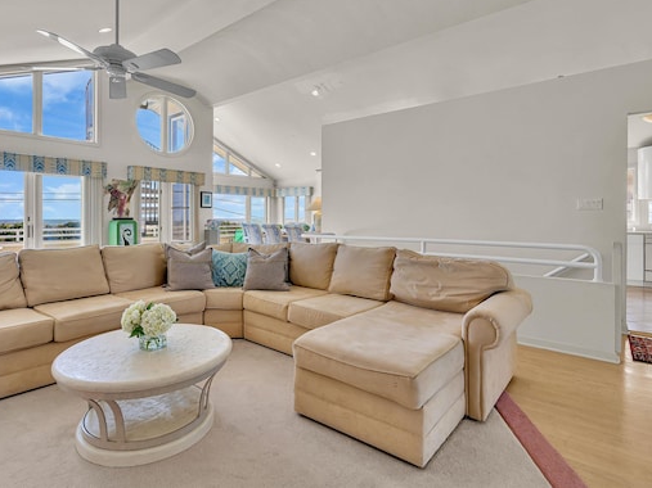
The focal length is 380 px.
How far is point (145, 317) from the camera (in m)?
2.059
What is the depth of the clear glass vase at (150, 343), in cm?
210.2
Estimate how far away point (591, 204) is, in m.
3.761
